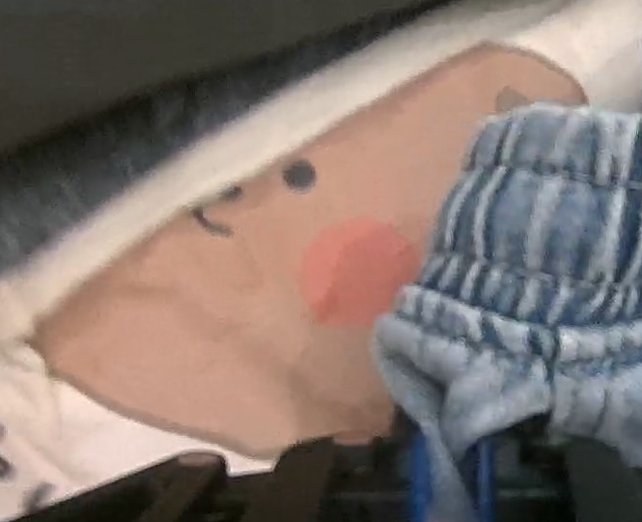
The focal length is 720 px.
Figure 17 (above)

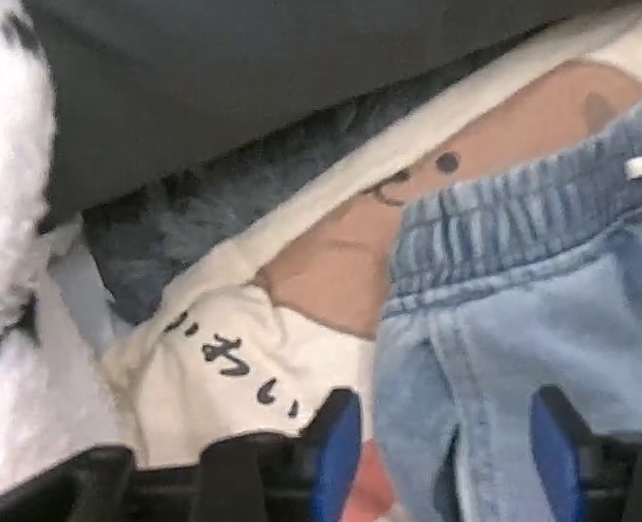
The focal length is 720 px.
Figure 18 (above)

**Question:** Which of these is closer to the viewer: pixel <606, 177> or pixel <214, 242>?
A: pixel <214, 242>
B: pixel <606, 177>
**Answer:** B

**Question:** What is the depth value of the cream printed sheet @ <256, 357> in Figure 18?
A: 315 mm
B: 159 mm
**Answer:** A

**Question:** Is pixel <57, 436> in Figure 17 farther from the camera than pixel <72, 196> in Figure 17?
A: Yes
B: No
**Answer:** B

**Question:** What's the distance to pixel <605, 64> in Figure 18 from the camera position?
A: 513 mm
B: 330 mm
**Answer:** B

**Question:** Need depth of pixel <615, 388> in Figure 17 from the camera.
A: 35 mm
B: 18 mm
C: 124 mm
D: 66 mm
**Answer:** C

